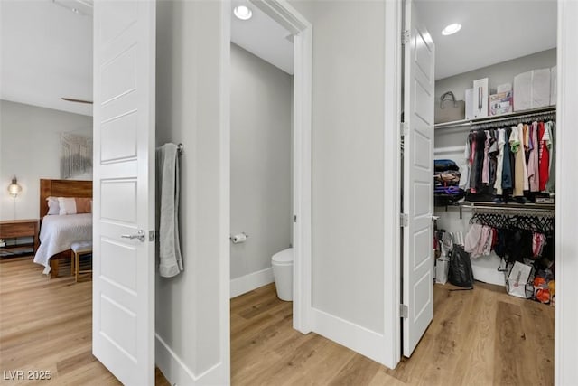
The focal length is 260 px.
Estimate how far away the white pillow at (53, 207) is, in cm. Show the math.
Opposite edges: (53, 196), (53, 215)
True size ≈ 31.8 cm
Apparent size = 215 - 196 = 19 px
Distance = focal length × true size / apparent size = 260 × 31.8 / 19 = 435.2 cm
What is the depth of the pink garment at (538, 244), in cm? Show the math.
Opposite edges: (539, 233), (536, 257)
True size ≈ 24.5 cm
Apparent size = √((539 - 536)² + (257 - 233)²) = 24 px
Distance = focal length × true size / apparent size = 260 × 24.5 / 24 = 265.4 cm
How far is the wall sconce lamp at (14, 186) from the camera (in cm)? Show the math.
Opposite edges: (14, 175), (14, 198)
True size ≈ 37.6 cm
Apparent size = 198 - 175 = 23 px
Distance = focal length × true size / apparent size = 260 × 37.6 / 23 = 425.0 cm
